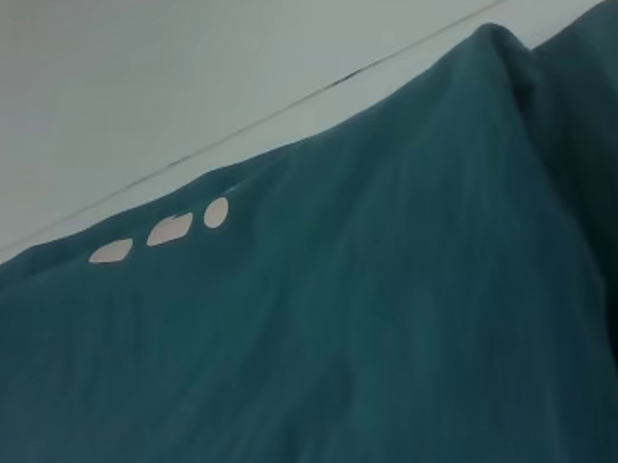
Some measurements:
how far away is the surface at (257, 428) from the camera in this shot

38.1 centimetres

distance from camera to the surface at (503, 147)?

35.3 centimetres

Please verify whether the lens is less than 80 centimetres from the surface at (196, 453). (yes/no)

Yes

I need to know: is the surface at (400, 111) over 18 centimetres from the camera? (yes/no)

Yes

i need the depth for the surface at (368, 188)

40.2 centimetres

